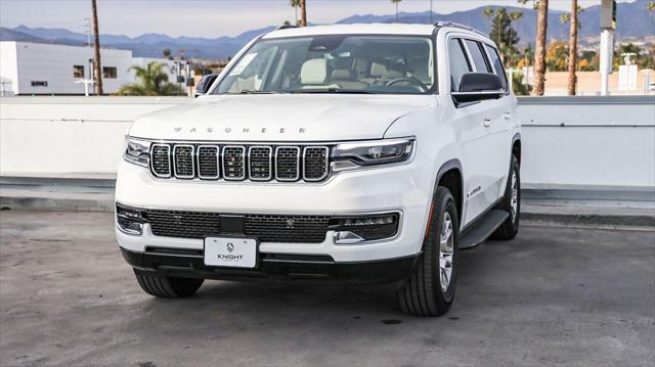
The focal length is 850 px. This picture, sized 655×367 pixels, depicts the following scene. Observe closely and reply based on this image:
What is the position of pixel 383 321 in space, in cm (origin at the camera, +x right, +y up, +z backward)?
(36, -89, -549)

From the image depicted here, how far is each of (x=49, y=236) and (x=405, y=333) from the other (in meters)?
5.12

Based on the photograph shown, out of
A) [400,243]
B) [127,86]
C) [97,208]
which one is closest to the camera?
[400,243]

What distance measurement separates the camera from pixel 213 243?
16.2 ft

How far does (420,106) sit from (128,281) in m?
2.86

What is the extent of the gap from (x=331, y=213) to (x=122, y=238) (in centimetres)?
141

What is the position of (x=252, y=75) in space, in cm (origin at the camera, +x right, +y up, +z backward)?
(-58, 84, -662)

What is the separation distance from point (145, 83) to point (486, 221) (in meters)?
44.5

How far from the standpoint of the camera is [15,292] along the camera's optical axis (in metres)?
6.42

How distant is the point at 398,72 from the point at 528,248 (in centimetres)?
283

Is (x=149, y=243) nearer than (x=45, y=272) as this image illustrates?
Yes

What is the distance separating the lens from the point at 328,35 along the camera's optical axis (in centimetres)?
664

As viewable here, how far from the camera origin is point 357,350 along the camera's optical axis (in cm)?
491

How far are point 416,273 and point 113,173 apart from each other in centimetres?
793

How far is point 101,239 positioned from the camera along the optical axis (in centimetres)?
880

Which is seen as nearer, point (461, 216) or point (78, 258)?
point (461, 216)

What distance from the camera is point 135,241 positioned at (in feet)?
17.0

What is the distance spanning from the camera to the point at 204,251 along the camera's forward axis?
16.3ft

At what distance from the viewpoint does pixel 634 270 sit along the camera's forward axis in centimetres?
714

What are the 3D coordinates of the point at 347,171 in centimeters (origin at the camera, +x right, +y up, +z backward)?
(11, 7, -480)

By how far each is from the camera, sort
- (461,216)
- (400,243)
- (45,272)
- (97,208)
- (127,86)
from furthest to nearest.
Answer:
1. (127,86)
2. (97,208)
3. (45,272)
4. (461,216)
5. (400,243)

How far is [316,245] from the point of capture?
190 inches

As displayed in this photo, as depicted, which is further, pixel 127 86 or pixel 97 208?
pixel 127 86
